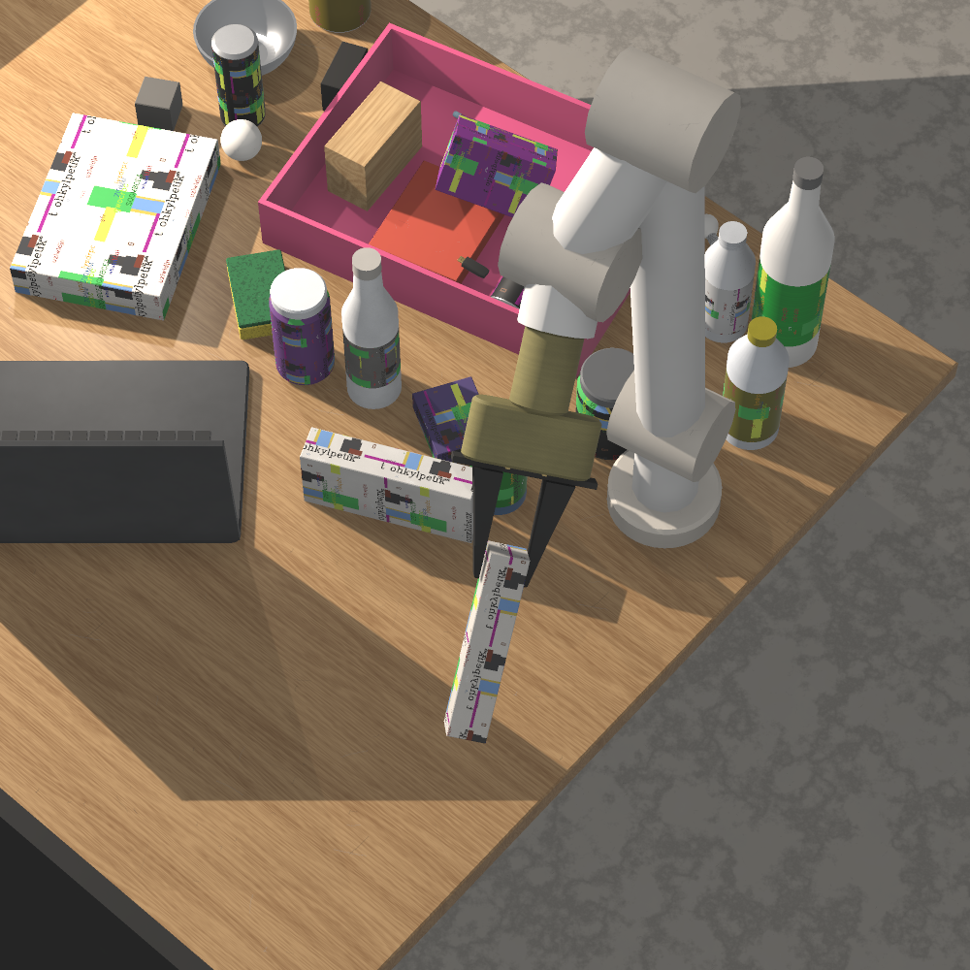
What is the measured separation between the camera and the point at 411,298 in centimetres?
315.1

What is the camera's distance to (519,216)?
8.192 ft

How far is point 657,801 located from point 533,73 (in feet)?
4.257

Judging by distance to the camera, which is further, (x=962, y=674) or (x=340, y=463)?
(x=962, y=674)

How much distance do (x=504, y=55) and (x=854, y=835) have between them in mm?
1451

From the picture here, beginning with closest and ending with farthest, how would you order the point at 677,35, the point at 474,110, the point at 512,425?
the point at 512,425, the point at 474,110, the point at 677,35

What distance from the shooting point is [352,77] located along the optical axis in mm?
3251

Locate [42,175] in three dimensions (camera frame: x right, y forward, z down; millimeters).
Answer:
(-512, 3270, -358)

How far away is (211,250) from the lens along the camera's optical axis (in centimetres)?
321.1

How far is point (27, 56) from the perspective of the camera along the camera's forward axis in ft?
11.047

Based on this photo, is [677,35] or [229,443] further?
[677,35]

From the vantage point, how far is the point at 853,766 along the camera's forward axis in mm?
3851

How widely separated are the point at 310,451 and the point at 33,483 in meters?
0.291

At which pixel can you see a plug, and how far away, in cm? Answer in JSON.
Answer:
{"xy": [473, 267], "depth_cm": 316.0}

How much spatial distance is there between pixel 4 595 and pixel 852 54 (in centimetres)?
207.5

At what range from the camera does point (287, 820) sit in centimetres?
282.7

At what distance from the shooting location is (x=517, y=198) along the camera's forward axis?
315.0 cm

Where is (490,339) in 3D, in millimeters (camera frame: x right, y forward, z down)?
(6, 3138, -161)
